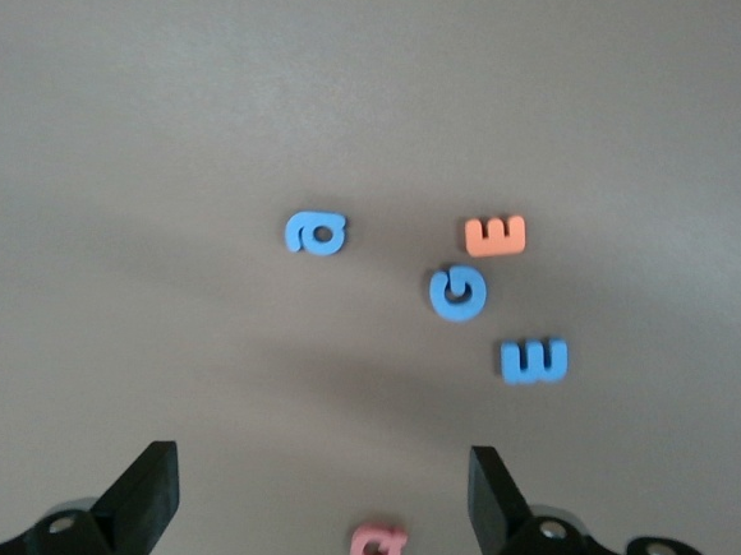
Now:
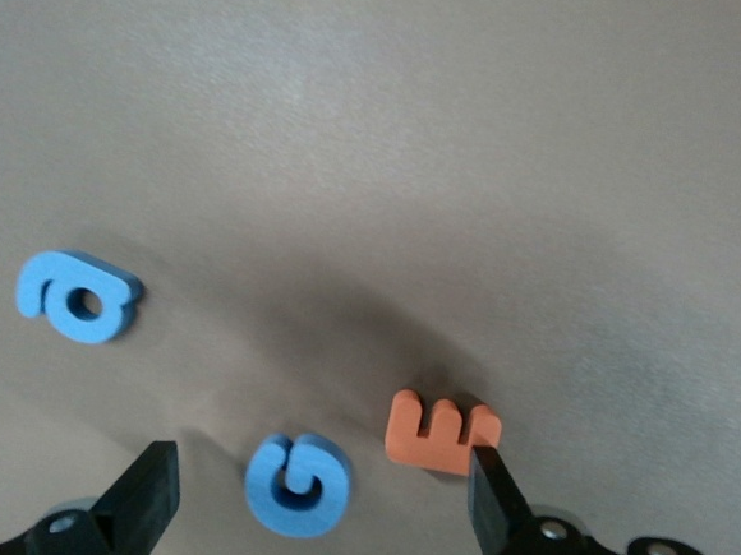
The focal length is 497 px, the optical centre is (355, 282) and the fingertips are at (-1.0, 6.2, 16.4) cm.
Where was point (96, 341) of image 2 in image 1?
[332, 252]
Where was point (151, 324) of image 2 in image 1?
[355, 237]
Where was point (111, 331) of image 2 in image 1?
[339, 245]
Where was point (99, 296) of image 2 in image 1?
[329, 228]
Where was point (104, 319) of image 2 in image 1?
[334, 239]
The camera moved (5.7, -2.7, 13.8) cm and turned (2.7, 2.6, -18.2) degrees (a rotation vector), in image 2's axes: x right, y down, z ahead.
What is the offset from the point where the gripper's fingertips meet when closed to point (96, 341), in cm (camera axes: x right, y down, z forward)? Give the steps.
Same point in image 1: (332, 252)
Lens distortion: small
Corrected for the turn = (332, 252) rotated by (-2.7, -2.6, 18.2) degrees = (317, 266)
Disparity in x = 317 - 96 = 221 px
Pixels from centre = 317 - 355 = -38 px
Depth = (focal length * move right - pixels from centre * move ahead) / disparity = (497 * 5.7 - (-38) * 13.8) / 221 = (2832.9 - (-524.4)) / 221 = 3357.3 / 221 = 15.2 cm
Right of the camera = (x - centre x) * depth / focal length = (96 - 355) * 15.2 / 497 = -7.9 cm
Down from the camera = (y - centre y) * depth / focal length = (341 - 282) * 15.2 / 497 = 1.8 cm
Offset = (right, down, depth) - fingertips = (-7.9, 1.8, 15.2) - (-1.0, 6.2, 16.4) = (-6.9, -4.4, -1.2) cm
Between the fingers? no
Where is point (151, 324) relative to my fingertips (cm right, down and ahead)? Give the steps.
Same point in image 1: (355, 237)
Lens distortion: small
Corrected for the turn = (355, 237) rotated by (-2.7, -2.6, 18.2) degrees = (343, 259)
Disparity in x = 343 - 151 = 192 px
Pixels from centre = 343 - 355 = -12 px
Depth = (focal length * move right - pixels from centre * move ahead) / disparity = (497 * 5.7 - (-12) * 13.8) / 192 = (2832.9 - (-165.6)) / 192 = 2998.5 / 192 = 15.6 cm
Right of the camera = (x - centre x) * depth / focal length = (151 - 355) * 15.6 / 497 = -6.4 cm
Down from the camera = (y - centre y) * depth / focal length = (324 - 282) * 15.6 / 497 = 1.3 cm
Offset = (right, down, depth) - fingertips = (-6.4, 1.3, 15.6) - (-1.0, 6.2, 16.4) = (-5.4, -4.9, -0.8) cm
Between the fingers? no
